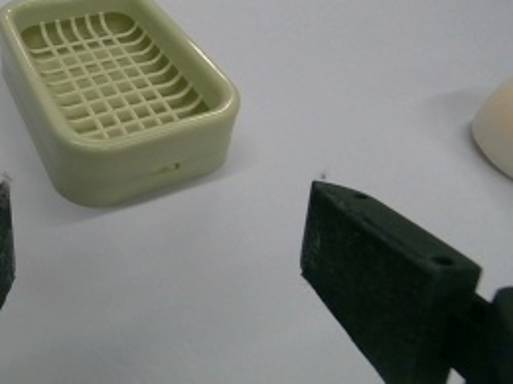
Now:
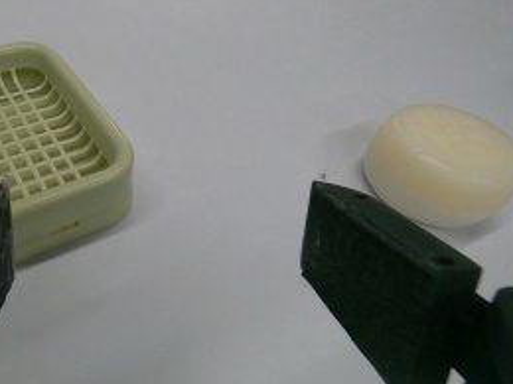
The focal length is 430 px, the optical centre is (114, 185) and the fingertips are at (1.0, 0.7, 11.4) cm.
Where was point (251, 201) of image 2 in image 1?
[351, 159]
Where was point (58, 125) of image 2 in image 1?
[151, 69]
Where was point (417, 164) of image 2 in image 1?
out of view
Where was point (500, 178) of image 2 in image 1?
out of view
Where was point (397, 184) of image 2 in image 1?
out of view
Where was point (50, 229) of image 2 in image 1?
[150, 169]
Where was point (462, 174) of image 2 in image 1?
out of view
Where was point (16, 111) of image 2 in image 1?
[107, 54]
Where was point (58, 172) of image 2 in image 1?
[155, 113]
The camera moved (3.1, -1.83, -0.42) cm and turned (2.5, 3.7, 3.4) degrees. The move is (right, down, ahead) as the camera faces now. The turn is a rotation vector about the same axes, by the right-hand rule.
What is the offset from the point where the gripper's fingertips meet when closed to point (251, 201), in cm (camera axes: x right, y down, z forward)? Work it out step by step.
Same point in image 1: (351, 159)
Lens distortion: small
Without the rotation = (351, 159) rotated by (-2.5, -3.7, -3.4) degrees = (314, 166)
Parallax in x = 314 − 251 = 63 px
Pixels from centre = 314 − 114 = 200 px
Depth = (focal length × move right − pixels from centre × move ahead) ÷ parallax = (430 × 3.1 − 200 × (-0.42)) ÷ 63 = (1333 − (-84)) ÷ 63 = 1417 ÷ 63 = 22.5 cm
Right of the camera = (x − centre x) × depth ÷ focal length = (251 − 114) × 22.5 ÷ 430 = 7.2 cm
Down from the camera = (y − centre y) × depth ÷ focal length = (201 − 185) × 22.5 ÷ 430 = 0.8 cm
Offset = (right, down, depth) − fingertips = (7.2, 0.8, 22.5) − (1.0, 0.7, 11.4) = (6.2, 0.1, 11.1) cm
If I closed now, would that point be between the fingertips? no
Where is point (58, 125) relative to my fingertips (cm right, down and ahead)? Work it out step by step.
Same point in image 1: (151, 69)
Lens distortion: small
Without the rotation = (151, 69) rotated by (-2.5, -3.7, -3.4) degrees = (117, 88)
Parallax in x = 117 − 58 = 59 px
Pixels from centre = 117 − 114 = 3 px
Depth = (focal length × move right − pixels from centre × move ahead) ÷ parallax = (430 × 3.1 − 3 × (-0.42)) ÷ 59 = (1333 − (-1.26)) ÷ 59 = 1334.26 ÷ 59 = 22.6 cm
Right of the camera = (x − centre x) × depth ÷ focal length = (58 − 114) × 22.6 ÷ 430 = -2.9 cm
Down from the camera = (y − centre y) × depth ÷ focal length = (125 − 185) × 22.6 ÷ 430 = -3.2 cm
Offset = (right, down, depth) − fingertips = (-2.9, -3.2, 22.6) − (1.0, 0.7, 11.4) = (-3.9, -3.9, 11.2) cm
If I closed now, would that point be between the fingertips? no
